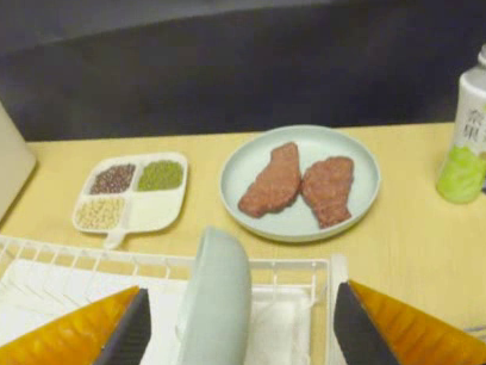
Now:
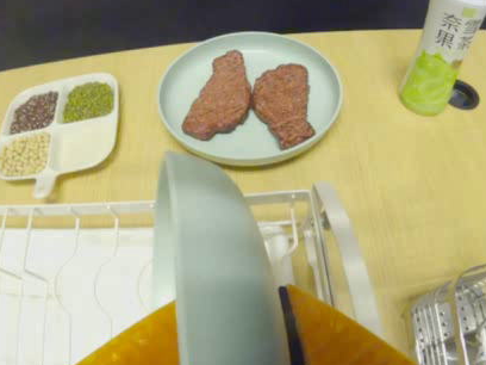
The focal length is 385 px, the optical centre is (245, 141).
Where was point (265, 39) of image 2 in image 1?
[318, 133]
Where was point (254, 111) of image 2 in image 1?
[301, 196]
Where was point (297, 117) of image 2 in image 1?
[337, 203]
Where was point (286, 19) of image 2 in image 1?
[341, 115]
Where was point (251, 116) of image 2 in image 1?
[298, 200]
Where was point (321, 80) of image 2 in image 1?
[363, 171]
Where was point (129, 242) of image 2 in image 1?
[174, 291]
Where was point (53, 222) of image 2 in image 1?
[115, 267]
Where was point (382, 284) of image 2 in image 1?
hidden
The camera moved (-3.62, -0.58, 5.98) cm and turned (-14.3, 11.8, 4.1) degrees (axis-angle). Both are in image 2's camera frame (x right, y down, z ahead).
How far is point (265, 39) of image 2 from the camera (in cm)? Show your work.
Same point in image 1: (318, 133)
Lens distortion: too large to triangulate
Depth by eye ≈ 49.0 cm
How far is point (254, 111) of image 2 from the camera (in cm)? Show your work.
Same point in image 1: (301, 196)
Lens distortion: too large to triangulate
Depth by eye ≈ 42.5 cm
